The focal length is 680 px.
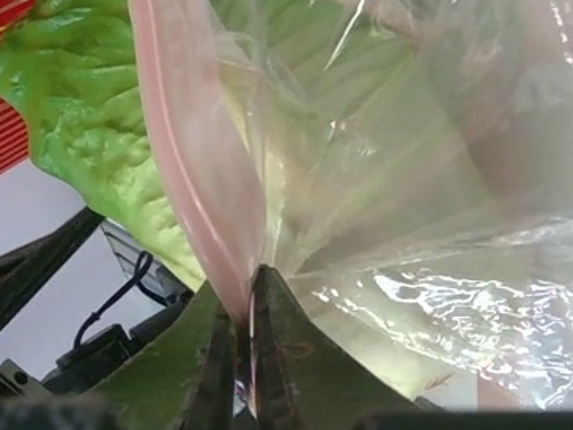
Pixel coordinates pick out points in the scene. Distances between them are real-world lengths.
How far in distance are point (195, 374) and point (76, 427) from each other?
0.05 metres

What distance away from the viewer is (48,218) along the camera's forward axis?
0.81 metres

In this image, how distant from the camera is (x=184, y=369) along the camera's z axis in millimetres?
88

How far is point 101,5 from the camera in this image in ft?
0.64

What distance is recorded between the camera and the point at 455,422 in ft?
0.11

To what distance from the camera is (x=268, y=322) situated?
108mm

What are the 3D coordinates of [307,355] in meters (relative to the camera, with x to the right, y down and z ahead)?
(0.002, 0.019, 0.094)

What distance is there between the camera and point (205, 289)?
12.7 cm

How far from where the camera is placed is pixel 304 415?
7.3cm

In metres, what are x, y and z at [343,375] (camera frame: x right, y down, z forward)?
(0.007, 0.020, 0.088)

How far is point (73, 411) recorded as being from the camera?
0.04 m

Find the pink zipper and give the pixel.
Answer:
(188, 129)

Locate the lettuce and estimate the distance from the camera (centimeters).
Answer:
(87, 98), 18.8 centimeters
